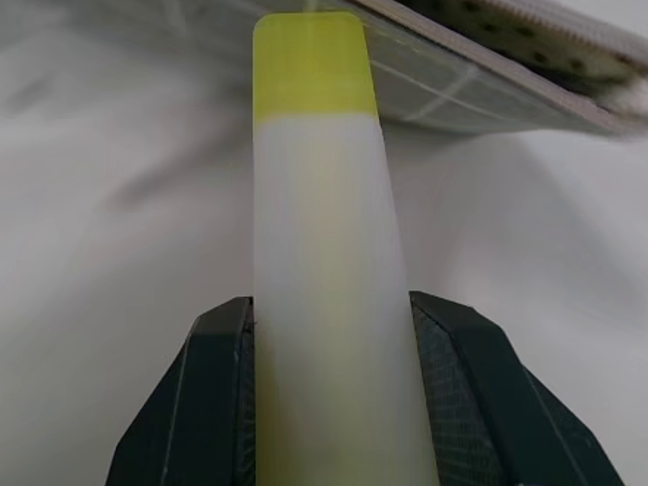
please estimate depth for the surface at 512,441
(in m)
0.062 m

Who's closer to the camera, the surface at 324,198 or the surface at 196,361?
the surface at 196,361

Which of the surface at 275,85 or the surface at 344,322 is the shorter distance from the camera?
the surface at 344,322

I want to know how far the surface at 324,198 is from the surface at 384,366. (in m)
0.030 m

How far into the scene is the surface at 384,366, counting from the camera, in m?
0.081 m

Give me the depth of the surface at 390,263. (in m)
0.092 m

